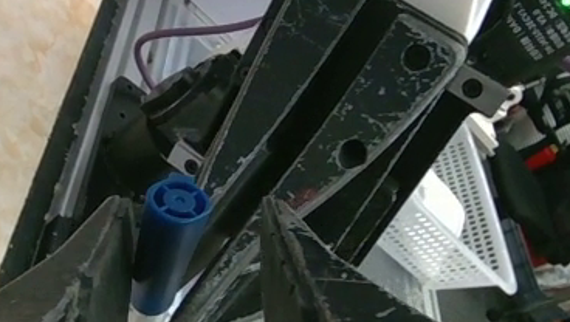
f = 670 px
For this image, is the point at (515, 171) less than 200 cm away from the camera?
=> No.
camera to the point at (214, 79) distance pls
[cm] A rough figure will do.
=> About 46 cm.
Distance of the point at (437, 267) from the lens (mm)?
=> About 950 mm.
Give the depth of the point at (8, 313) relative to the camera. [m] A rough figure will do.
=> About 0.08 m.
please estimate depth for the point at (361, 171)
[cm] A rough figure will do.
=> About 21 cm.
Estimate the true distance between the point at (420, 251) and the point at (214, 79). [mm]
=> About 550 mm.
